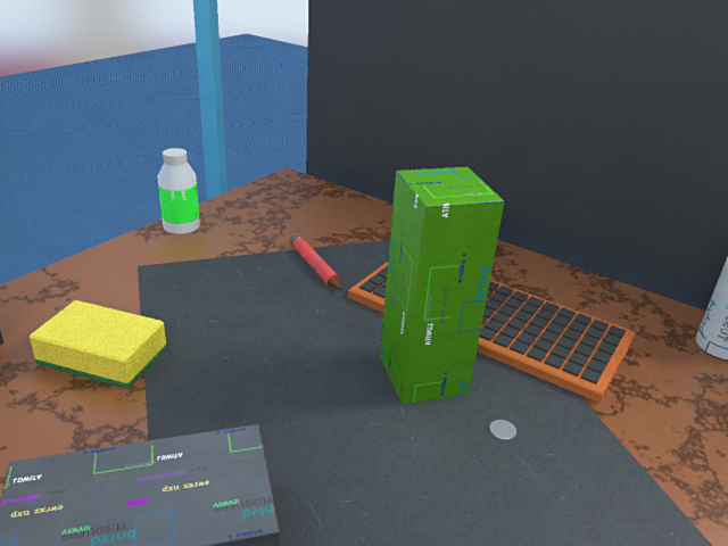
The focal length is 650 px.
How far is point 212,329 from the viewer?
27.76 inches

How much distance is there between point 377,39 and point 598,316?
532 mm

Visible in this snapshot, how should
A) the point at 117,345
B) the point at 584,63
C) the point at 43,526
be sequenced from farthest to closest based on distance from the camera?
the point at 584,63 > the point at 117,345 > the point at 43,526

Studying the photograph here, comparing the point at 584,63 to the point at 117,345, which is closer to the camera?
the point at 117,345

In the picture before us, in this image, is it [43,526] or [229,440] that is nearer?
[43,526]

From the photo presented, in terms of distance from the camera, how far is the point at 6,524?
16.10 inches

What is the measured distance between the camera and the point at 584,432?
601 mm

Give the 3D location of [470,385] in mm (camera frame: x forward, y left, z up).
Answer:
(631, -103, -109)

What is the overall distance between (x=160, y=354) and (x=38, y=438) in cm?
13.9

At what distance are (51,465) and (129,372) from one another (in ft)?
0.534

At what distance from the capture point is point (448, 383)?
622 mm

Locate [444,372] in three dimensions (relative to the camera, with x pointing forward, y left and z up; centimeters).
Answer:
(61.2, -7.6, -9.4)

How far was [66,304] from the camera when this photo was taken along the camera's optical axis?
0.730 meters

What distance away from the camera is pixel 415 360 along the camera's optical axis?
594 millimetres

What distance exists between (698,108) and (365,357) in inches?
19.63

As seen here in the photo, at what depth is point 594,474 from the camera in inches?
21.96

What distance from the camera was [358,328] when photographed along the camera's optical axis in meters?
0.723

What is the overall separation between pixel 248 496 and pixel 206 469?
40 mm

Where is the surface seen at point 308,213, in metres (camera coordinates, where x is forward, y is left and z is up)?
(0.967, 0.082, 0.089)

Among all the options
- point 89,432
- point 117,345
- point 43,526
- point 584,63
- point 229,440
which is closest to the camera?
point 43,526

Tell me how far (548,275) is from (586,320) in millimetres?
127

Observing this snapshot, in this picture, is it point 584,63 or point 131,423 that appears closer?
point 131,423

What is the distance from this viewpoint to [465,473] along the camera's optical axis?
551 millimetres
